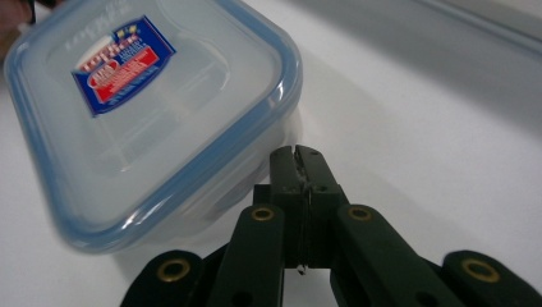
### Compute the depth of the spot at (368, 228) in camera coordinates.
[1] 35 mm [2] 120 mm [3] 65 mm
[3]

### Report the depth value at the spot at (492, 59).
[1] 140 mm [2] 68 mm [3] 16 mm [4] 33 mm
[1]

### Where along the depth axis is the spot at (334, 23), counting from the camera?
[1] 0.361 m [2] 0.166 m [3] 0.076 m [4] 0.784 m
[2]

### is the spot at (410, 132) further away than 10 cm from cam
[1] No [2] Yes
[2]

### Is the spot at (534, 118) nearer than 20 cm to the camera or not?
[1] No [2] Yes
[2]

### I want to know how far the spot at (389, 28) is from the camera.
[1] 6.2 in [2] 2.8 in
[1]

